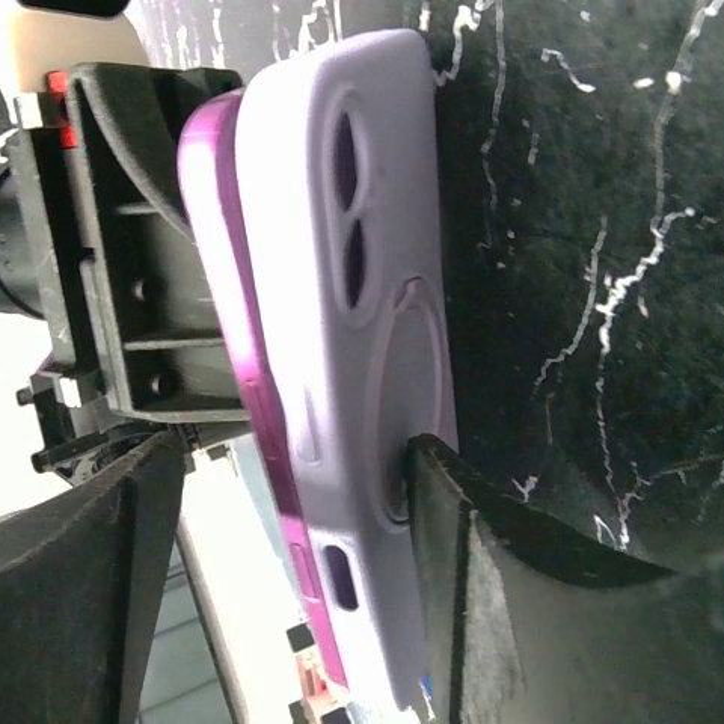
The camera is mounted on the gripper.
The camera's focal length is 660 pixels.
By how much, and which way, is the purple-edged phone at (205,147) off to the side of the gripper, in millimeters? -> left by 13 millimeters
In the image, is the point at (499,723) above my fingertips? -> no
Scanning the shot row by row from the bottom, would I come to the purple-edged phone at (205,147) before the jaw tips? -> no
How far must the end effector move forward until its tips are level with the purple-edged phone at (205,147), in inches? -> around 0.9 inches
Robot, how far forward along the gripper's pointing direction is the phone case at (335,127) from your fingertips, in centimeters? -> around 1.9 centimeters
